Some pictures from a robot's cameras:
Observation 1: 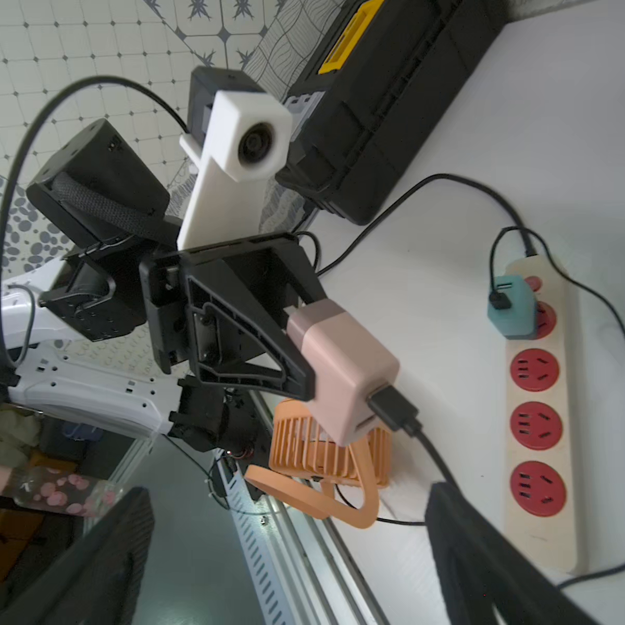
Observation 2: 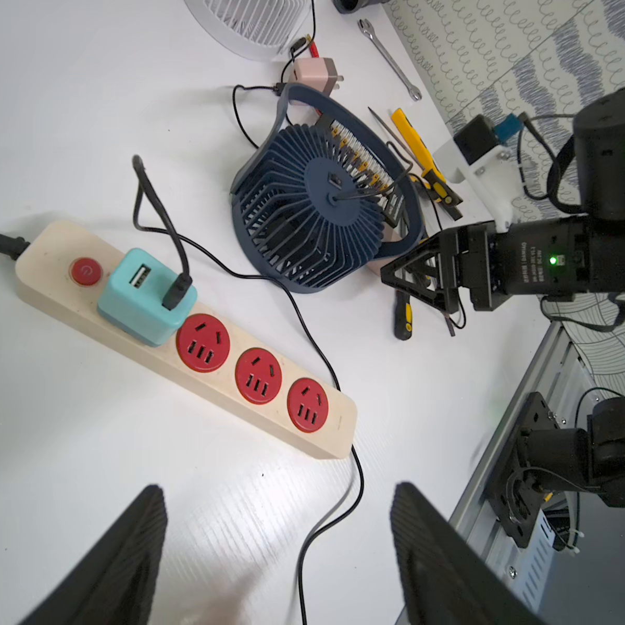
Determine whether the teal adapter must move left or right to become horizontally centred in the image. Right.
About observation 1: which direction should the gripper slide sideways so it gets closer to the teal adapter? Right.
